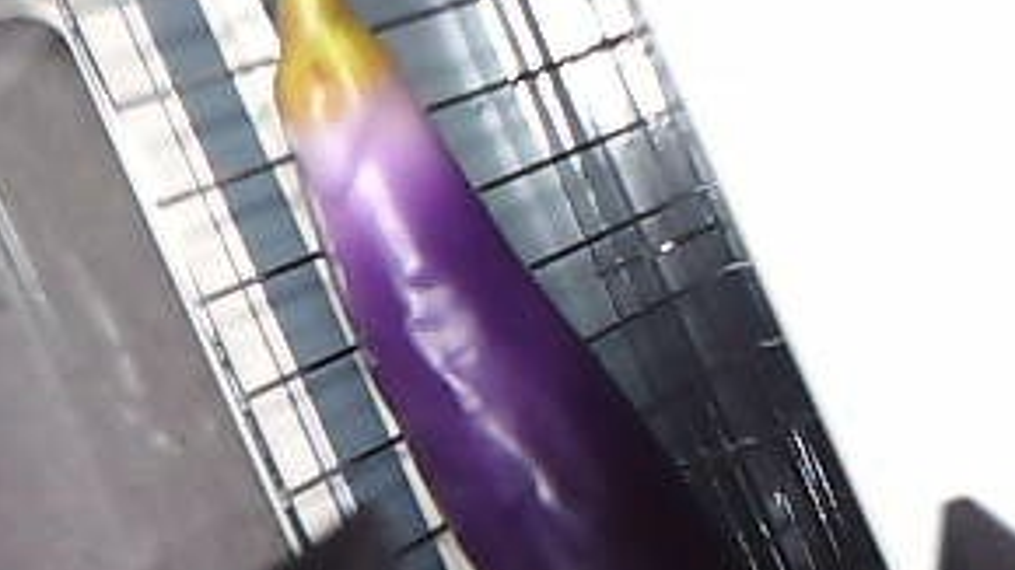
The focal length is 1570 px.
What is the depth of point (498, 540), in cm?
34.2
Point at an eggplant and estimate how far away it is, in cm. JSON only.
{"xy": [512, 386], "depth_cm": 33.7}
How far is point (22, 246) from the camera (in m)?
0.398
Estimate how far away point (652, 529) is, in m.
0.343
